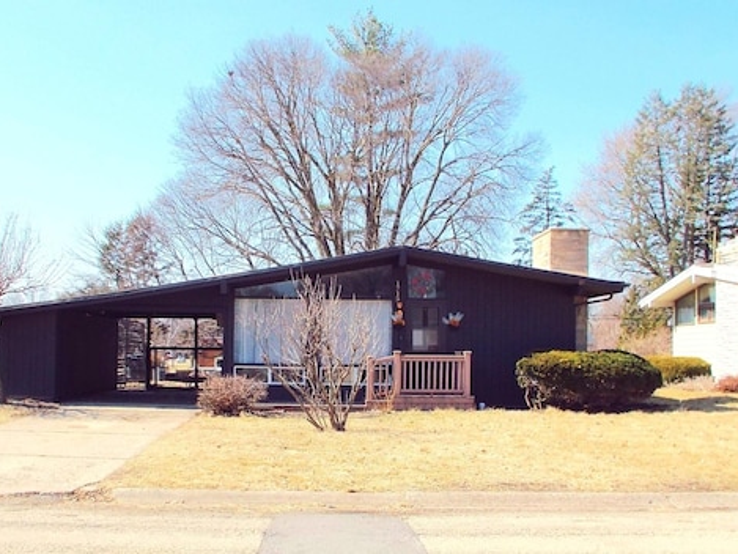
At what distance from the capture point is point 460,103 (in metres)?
30.8

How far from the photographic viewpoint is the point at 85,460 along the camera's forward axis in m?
8.93

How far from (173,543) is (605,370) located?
10.5m

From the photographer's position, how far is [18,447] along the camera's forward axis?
32.1 ft

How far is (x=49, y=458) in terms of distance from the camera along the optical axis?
902 cm

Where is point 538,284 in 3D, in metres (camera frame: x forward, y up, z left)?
(16.70, -0.16, -3.74)

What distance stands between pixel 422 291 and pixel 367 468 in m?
8.28

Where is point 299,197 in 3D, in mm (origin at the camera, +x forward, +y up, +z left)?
(32223, 3446, 3008)

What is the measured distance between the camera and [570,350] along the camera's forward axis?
16708 mm

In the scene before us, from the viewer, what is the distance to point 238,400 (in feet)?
45.2

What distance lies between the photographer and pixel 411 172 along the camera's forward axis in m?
31.7

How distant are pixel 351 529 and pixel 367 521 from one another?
308 millimetres

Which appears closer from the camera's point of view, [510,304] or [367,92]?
[510,304]

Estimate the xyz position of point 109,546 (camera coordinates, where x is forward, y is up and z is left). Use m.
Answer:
(5.49, -2.02, 1.95)

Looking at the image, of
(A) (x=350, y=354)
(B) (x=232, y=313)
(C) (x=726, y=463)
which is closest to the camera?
(C) (x=726, y=463)

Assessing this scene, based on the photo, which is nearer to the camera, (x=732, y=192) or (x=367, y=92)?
(x=367, y=92)

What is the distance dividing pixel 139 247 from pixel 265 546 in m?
34.5

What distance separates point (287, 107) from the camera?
30.5 m

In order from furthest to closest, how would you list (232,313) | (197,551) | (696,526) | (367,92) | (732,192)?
(732,192) > (367,92) > (232,313) > (696,526) > (197,551)

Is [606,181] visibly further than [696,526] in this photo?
Yes

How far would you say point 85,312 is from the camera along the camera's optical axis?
57.9 feet

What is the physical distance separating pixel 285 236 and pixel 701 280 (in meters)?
17.0

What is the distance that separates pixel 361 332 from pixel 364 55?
2014 centimetres
